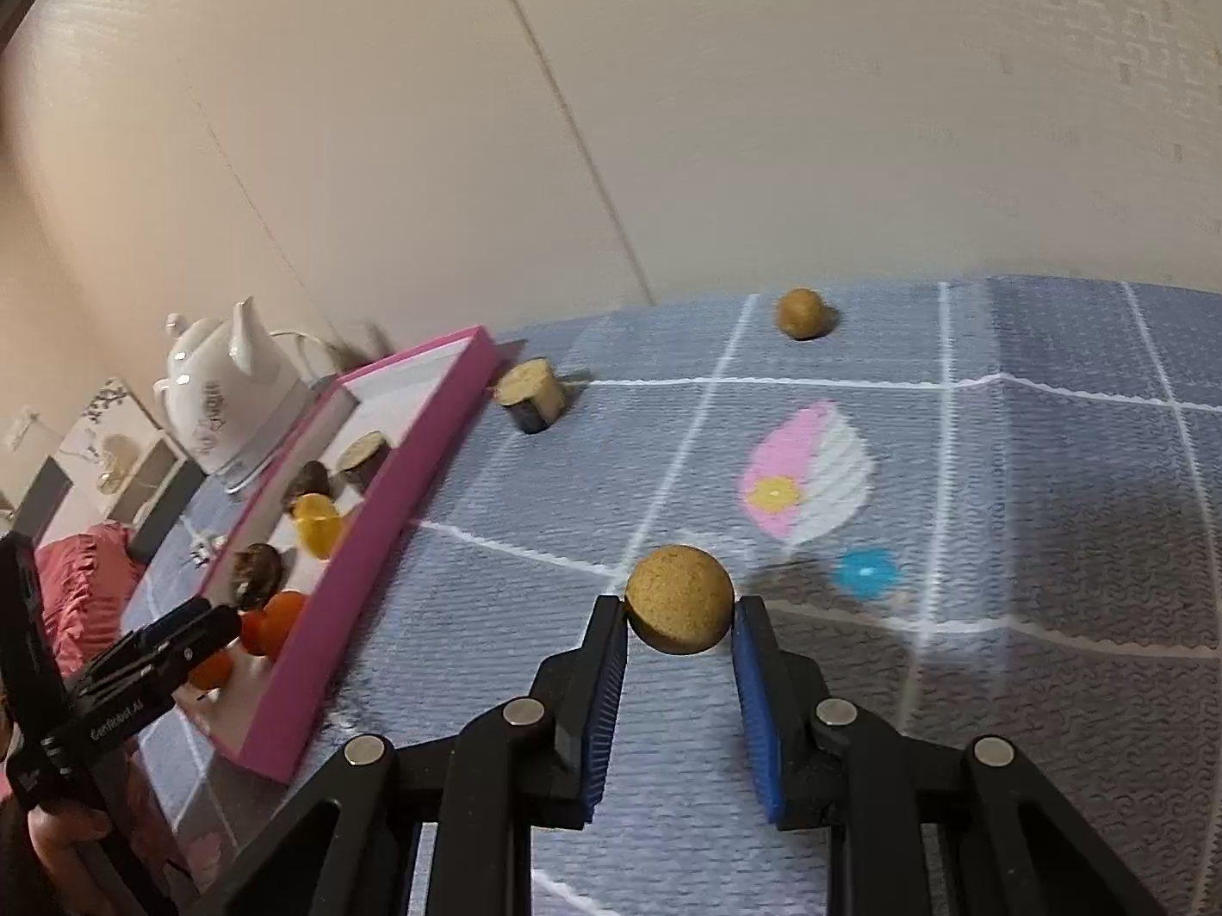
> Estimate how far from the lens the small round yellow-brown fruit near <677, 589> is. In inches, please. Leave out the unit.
4.6
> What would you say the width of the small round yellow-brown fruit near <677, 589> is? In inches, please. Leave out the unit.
1.0
